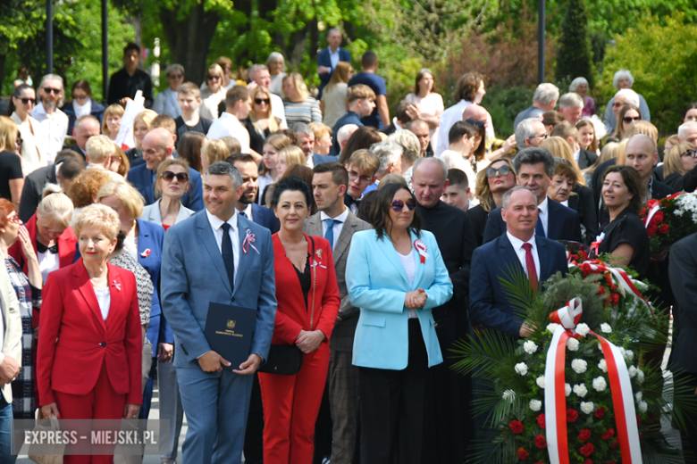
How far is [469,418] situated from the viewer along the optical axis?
533 inches

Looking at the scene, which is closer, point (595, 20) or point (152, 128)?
point (152, 128)

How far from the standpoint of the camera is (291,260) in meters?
12.5

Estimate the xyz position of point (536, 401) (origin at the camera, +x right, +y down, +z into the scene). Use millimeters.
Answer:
(1129, 1022, 10414)

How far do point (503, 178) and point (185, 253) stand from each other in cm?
446

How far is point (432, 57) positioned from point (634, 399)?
47323mm

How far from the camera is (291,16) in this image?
45.7 m

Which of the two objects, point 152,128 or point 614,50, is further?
point 614,50

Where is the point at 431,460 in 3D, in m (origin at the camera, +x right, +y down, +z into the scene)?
(0.60, 1.65, 12.52)

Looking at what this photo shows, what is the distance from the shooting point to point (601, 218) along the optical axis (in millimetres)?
17812

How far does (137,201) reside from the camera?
13.4 metres

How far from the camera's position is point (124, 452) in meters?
12.4

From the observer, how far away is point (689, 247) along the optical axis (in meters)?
12.0

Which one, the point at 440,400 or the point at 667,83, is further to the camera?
the point at 667,83

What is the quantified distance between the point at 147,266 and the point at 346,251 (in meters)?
1.55

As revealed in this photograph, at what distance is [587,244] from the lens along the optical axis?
1648 centimetres

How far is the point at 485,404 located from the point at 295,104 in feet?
52.4

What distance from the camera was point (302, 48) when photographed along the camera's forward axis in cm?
4972

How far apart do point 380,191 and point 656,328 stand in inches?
95.6

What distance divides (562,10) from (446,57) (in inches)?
453

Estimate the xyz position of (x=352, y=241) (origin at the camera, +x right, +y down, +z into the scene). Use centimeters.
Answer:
(3, 7, 1264)

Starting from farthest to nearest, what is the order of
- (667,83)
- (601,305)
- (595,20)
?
(595,20)
(667,83)
(601,305)

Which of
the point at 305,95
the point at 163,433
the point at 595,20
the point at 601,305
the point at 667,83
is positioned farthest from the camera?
the point at 595,20
